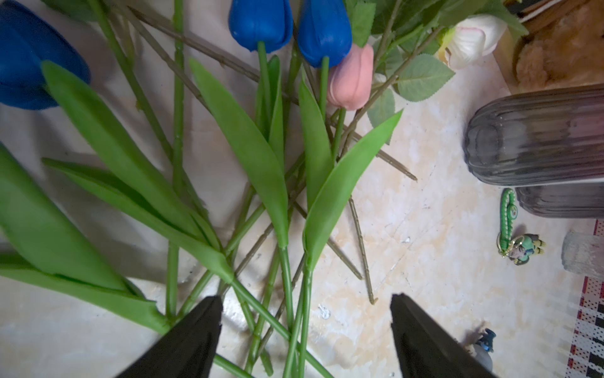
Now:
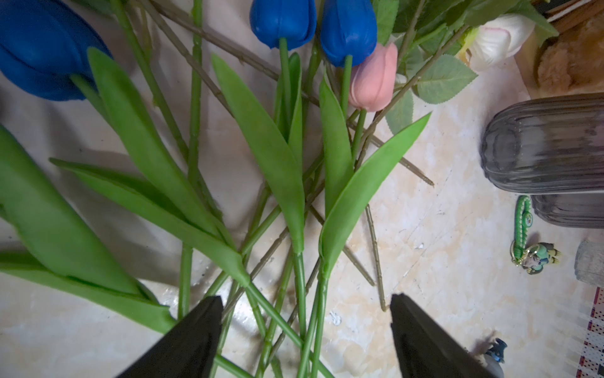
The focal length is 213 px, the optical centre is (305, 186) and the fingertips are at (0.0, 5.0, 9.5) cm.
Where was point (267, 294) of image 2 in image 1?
[255, 290]
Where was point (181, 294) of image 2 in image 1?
[168, 290]
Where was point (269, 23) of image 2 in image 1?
[245, 28]
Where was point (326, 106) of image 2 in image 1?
[304, 105]
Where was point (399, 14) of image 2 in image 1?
[377, 16]
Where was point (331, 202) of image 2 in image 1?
[312, 196]
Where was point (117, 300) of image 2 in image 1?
[104, 297]
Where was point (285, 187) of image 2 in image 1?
[267, 184]
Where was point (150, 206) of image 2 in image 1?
[132, 206]
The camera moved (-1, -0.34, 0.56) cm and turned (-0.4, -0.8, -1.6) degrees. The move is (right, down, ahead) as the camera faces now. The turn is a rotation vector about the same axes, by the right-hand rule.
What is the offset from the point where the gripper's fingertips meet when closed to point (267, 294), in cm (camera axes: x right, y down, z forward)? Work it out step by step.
Match in image 1: (255, 290)
Lens distortion: small
Corrected for the turn = (255, 290) rotated by (0.4, 0.8, 1.6) degrees = (255, 286)
Disparity in x = 255 - 267 = -12 px
Pixels from centre = 255 - 305 = -50 px
Depth = (focal length * move right - pixels from centre * move ahead) / disparity = (213 * (-1) - (-50) * 0.56) / (-12) = (-213 - (-28)) / (-12) = -185 / (-12) = 15.4 cm
Right of the camera: about -2.8 cm
Down from the camera: about 7.3 cm
Offset = (right, down, depth) - fingertips = (-2.8, 7.3, 15.4) - (0.0, 5.0, 9.5) = (-2.8, 2.3, 5.9) cm
Between the fingers? no
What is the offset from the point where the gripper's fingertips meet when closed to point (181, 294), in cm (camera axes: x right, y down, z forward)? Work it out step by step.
Match in image 1: (168, 290)
Lens distortion: small
Corrected for the turn = (168, 290) rotated by (0.4, 0.8, 1.6) degrees = (170, 283)
Disparity in x = 170 - 181 = -11 px
Pixels from centre = 170 - 305 = -135 px
Depth = (focal length * move right - pixels from centre * move ahead) / disparity = (213 * (-1) - (-135) * 0.56) / (-11) = (-213 - (-75.6)) / (-11) = -137.4 / (-11) = 12.5 cm
Right of the camera: about -7.3 cm
Down from the camera: about 5.9 cm
Offset = (right, down, depth) - fingertips = (-7.3, 5.9, 12.5) - (0.0, 5.0, 9.5) = (-7.3, 0.9, 3.0) cm
Between the fingers? no
